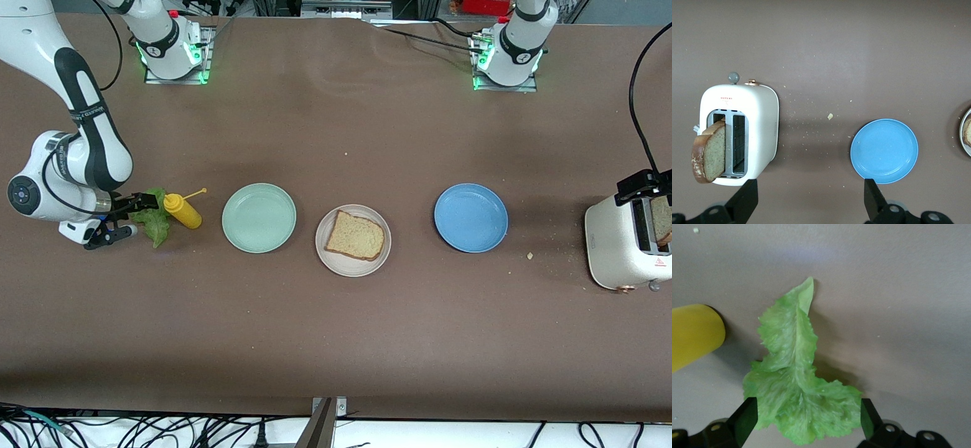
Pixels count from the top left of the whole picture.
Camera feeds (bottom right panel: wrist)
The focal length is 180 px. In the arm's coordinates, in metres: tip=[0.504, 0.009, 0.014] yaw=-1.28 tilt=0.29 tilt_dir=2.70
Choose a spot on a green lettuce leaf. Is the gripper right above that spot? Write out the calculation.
Green lettuce leaf: pixel (796, 392)
Where the gripper would land: (813, 395)
Offset right in the picture ≈ -0.017 m
Offset up in the picture ≈ 0.003 m
Picture right, in the arm's axes = (cos(yaw), sin(yaw)) = (cos(-1.28), sin(-1.28)) = (0.287, -0.958)
Picture up, in the arm's axes = (-sin(yaw), cos(yaw)) = (0.958, 0.287)
Move = offset right · picture right + offset up · picture up = -0.017 · (0.287, -0.958) + 0.003 · (0.958, 0.287) = (-0.002, 0.017) m
Goal = tip + move = (0.504, 0.009) + (-0.002, 0.017) = (0.502, 0.026) m
Distance to move = √((-0.002)² + 0.017²) = 0.017 m
Lined up (within 0.02 m)? 0.017 < 0.02, so yes
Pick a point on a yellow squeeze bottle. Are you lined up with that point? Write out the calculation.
Yellow squeeze bottle: pixel (693, 336)
Where the gripper would land: (813, 395)
Offset right in the picture ≈ -0.089 m
Offset up in the picture ≈ 0.064 m
Picture right, in the arm's axes = (cos(yaw), sin(yaw)) = (cos(-1.28), sin(-1.28)) = (0.287, -0.958)
Picture up, in the arm's axes = (-sin(yaw), cos(yaw)) = (0.958, 0.287)
Move = offset right · picture right + offset up · picture up = -0.089 · (0.287, -0.958) + 0.064 · (0.958, 0.287) = (0.036, 0.104) m
Goal = tip + move = (0.504, 0.009) + (0.036, 0.104) = (0.540, 0.113) m
Distance to move = √(0.036² + 0.104²) = 0.110 m
Lined up (within 0.02 m)? 0.110 ≥ 0.02, so no
